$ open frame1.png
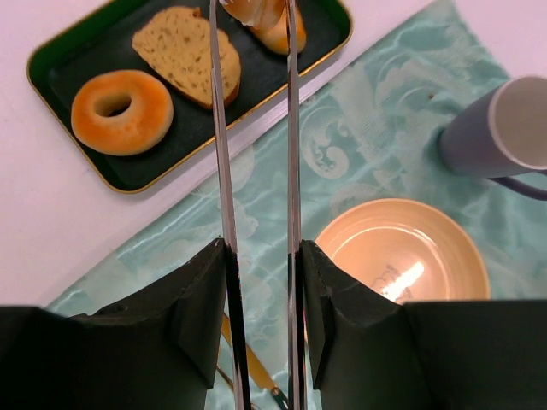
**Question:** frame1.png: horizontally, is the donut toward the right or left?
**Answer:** left

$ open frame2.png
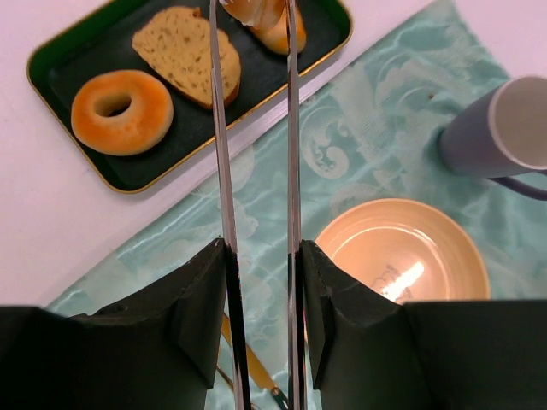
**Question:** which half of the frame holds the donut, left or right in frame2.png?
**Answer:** left

